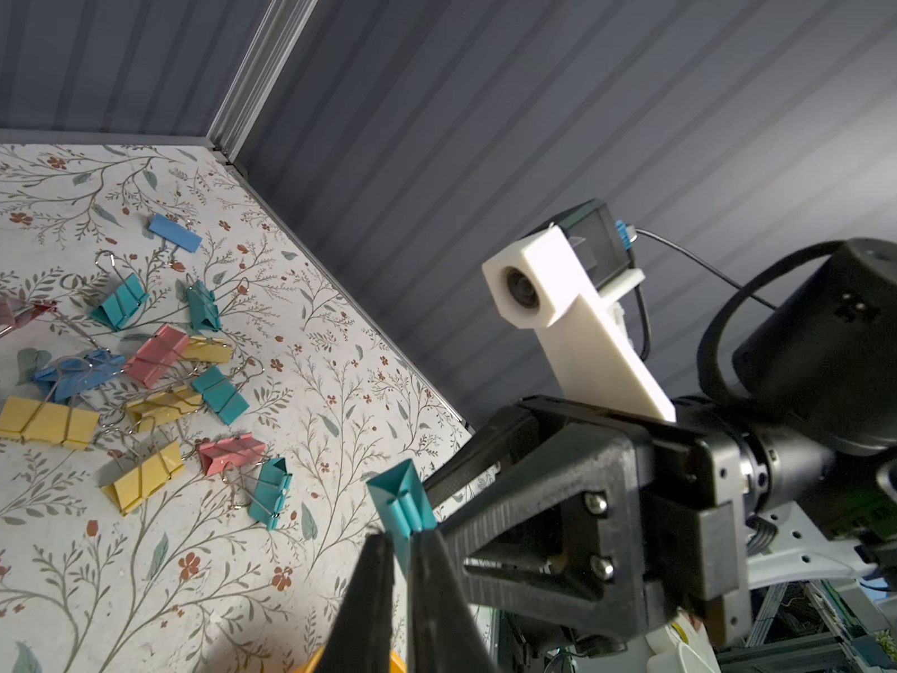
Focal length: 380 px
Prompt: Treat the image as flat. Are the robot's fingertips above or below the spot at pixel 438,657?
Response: above

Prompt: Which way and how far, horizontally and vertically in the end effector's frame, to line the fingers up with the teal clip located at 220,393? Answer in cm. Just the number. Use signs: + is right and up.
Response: -16.7, -11.9

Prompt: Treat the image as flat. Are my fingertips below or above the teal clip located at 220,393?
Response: below

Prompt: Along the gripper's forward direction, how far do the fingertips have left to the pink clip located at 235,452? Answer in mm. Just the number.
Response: 194

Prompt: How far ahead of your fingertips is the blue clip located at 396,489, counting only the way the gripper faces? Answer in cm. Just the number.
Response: 3.3

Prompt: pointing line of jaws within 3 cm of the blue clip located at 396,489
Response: yep

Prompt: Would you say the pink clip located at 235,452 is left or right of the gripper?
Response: left

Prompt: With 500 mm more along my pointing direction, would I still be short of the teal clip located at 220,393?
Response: nope

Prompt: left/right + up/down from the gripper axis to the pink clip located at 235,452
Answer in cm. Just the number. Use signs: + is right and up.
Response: -14.4, -15.1

